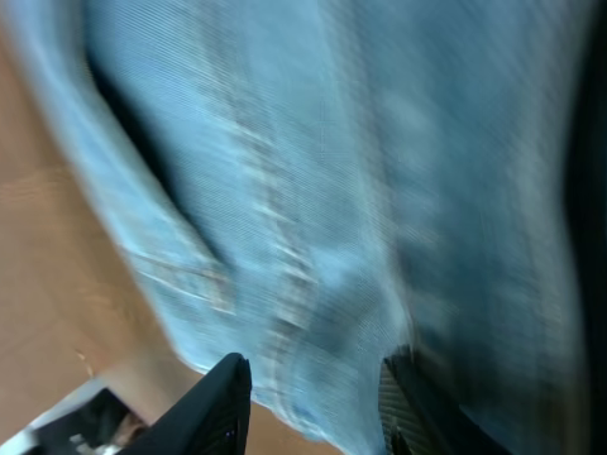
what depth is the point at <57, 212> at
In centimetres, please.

46.7cm

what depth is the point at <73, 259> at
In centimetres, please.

51.4cm

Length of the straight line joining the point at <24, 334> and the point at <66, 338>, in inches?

3.1in

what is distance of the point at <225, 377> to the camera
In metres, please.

0.081m

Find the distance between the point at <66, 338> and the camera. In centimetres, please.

89.0cm

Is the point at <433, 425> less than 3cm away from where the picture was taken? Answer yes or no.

no

